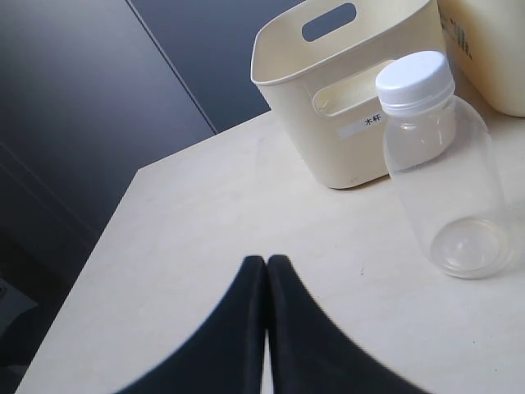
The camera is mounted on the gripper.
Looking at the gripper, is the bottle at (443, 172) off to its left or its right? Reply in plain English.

To grasp the bottle at (443, 172), the jaws have to slide right.

